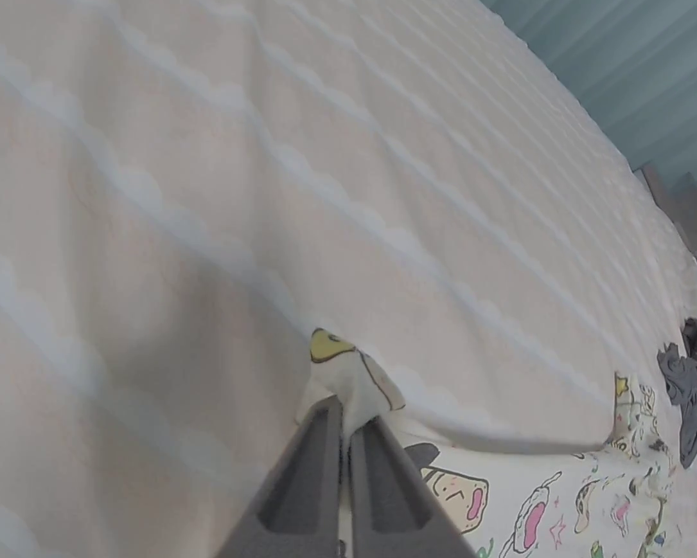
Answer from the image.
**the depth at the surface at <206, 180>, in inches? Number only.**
6.1

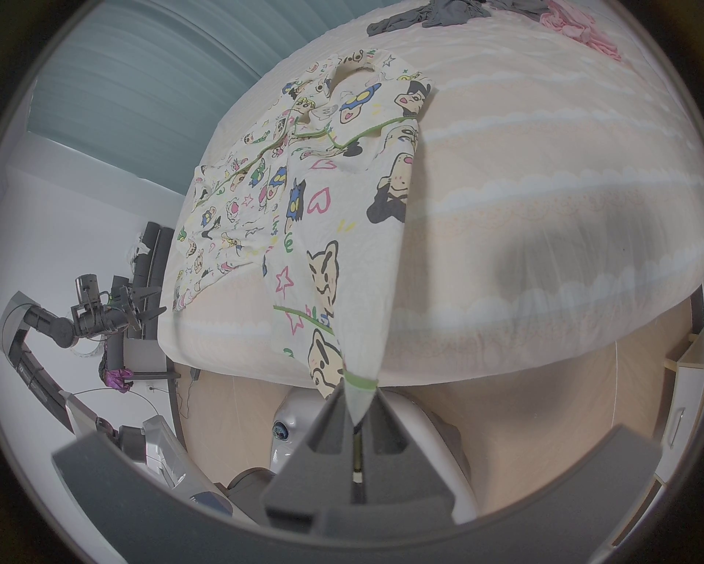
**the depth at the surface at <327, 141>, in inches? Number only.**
6.9

